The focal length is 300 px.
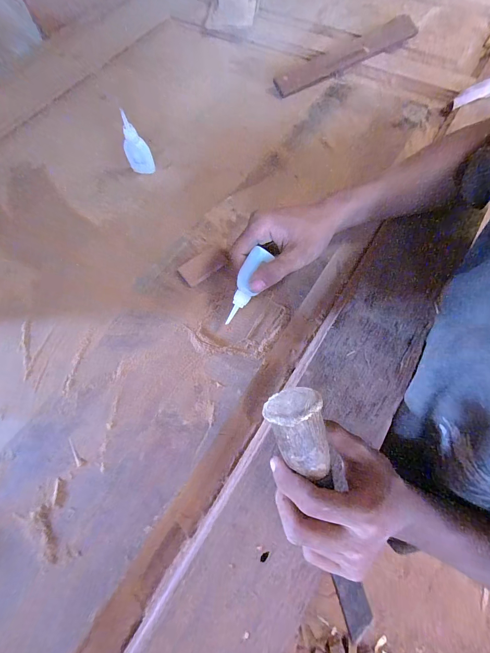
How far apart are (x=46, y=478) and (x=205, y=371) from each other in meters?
0.180

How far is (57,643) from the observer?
0.233 meters

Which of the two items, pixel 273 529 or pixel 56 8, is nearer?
pixel 273 529

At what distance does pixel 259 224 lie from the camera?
30.1 centimetres

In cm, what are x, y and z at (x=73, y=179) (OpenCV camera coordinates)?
(-26.2, -22.4, 45.3)

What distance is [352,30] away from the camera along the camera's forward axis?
562 millimetres

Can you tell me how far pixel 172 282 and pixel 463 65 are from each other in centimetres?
63.0

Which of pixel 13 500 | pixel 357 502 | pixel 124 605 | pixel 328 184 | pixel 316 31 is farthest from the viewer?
pixel 316 31

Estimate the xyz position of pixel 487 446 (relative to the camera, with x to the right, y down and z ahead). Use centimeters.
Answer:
(18.4, 9.2, 22.4)

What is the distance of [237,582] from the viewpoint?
23.8 cm

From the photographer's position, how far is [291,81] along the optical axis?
0.514 meters

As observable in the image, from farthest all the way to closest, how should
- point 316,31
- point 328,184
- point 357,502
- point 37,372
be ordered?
point 316,31
point 328,184
point 37,372
point 357,502

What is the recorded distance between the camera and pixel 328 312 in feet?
1.123

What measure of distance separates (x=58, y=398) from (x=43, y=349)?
2.49 inches

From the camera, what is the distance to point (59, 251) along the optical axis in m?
0.401

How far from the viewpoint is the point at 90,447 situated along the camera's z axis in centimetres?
29.0

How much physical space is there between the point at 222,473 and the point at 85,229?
36.4 centimetres

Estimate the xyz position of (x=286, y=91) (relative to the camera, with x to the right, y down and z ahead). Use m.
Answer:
(0.071, -0.402, 0.509)

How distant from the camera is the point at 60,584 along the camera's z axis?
24.7cm

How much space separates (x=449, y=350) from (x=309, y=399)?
13.2 cm

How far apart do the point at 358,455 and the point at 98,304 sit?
0.324 metres

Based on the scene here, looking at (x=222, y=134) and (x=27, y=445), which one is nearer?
(x=27, y=445)

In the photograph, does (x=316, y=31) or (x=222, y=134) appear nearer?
(x=222, y=134)
